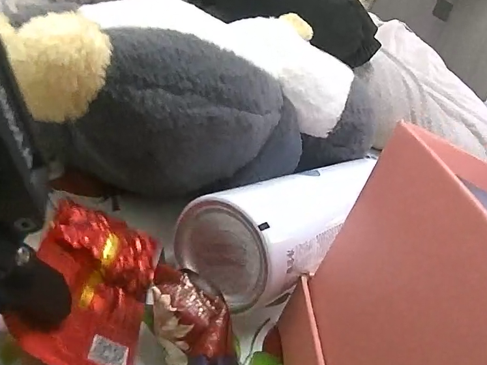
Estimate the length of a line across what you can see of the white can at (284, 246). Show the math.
True span: about 5.6 cm
Endpoints: (268, 180), (294, 285)
Span in pixels = sqrt((294 - 268)^2 + (285 - 180)^2) = 108 px
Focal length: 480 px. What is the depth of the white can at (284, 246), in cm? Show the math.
Depth = focal length * true span / span in pixels = 480 * 5.6 / 108 = 24.9 cm
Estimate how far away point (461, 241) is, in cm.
13.5
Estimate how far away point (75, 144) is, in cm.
25.8
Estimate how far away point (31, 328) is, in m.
0.164
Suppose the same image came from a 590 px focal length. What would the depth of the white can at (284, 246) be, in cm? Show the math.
Depth = focal length * true span / span in pixels = 590 * 5.6 / 108 = 30.6 cm
